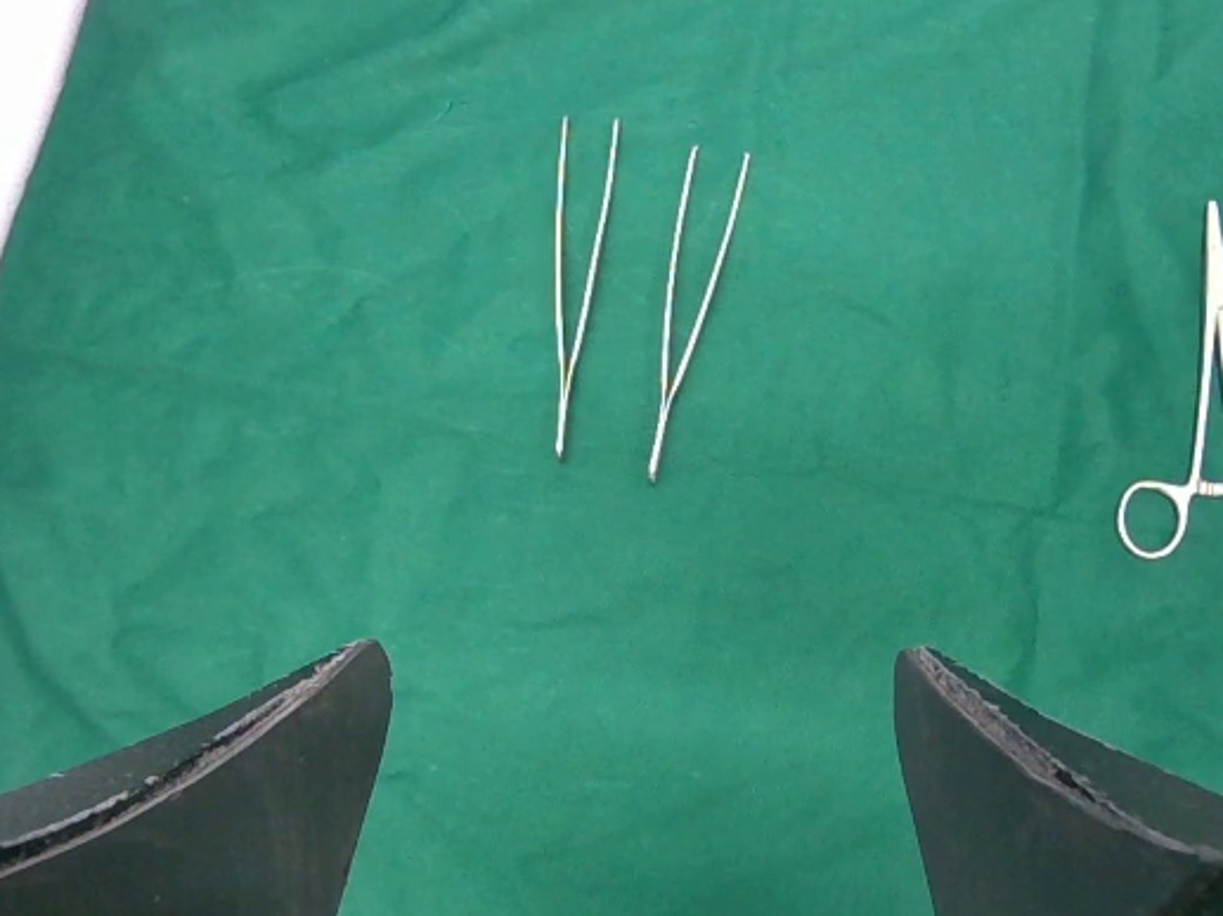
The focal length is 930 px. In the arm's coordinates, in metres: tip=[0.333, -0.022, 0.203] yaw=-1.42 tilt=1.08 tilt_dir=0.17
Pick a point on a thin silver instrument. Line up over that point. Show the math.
Thin silver instrument: at (1217, 320)
Spot straight below the gripper: (683, 705)
Offset right in the image: about 0.198 m
Offset up in the image: about 0.144 m
Image right, in the arm's axes = (cos(yaw), sin(yaw)) = (cos(-1.42), sin(-1.42)) = (0.150, -0.989)
Image up, in the arm's axes = (-sin(yaw), cos(yaw)) = (0.989, 0.150)
Move = offset right * image right + offset up * image up = 0.198 * (0.150, -0.989) + 0.144 * (0.989, 0.150) = (0.172, -0.174) m
Target = tip + move = (0.333, -0.022) + (0.172, -0.174) = (0.505, -0.196) m
Length of the move = sqrt(0.172^2 + (-0.174)^2) = 0.245 m
Lined up to begin with (within 0.02 m)? 0.245 >= 0.02, so no
